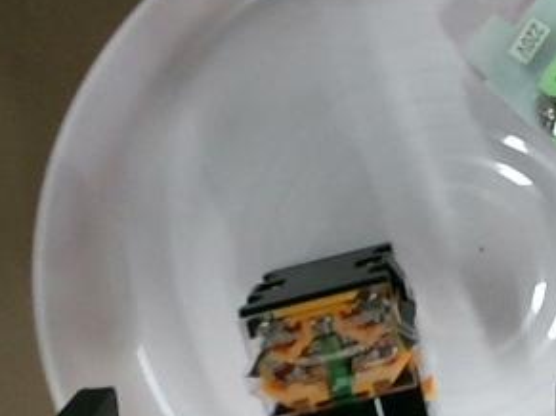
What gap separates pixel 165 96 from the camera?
0.17m

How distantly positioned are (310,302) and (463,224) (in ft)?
0.14

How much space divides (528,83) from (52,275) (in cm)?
11.3

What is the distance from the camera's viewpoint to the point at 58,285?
0.18 m

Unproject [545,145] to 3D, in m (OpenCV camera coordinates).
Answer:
(0.062, -0.014, 0.165)

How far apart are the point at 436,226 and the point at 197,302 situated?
61 millimetres

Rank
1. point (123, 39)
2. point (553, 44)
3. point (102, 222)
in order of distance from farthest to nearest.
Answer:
point (102, 222) → point (123, 39) → point (553, 44)

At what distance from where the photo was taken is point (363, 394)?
0.516ft

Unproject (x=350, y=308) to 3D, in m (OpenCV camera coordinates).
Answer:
(0.016, 0.021, 0.158)

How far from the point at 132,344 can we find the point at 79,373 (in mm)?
13

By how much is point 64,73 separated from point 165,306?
0.200 feet

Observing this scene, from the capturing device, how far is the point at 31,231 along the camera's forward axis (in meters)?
0.19

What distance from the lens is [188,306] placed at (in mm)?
189

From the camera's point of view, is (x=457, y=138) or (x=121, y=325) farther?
(x=121, y=325)

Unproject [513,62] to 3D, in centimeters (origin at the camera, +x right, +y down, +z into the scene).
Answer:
(4.7, -2.9, 14.3)

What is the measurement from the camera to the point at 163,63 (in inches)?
6.63

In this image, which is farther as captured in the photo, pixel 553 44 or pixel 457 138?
pixel 457 138

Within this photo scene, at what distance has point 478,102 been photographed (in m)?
0.17

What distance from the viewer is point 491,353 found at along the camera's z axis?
17.9 centimetres

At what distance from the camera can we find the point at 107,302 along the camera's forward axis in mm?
186

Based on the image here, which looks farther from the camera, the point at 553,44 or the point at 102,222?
the point at 102,222

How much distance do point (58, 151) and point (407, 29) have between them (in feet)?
0.27

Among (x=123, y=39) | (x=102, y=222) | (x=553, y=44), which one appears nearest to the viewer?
(x=553, y=44)
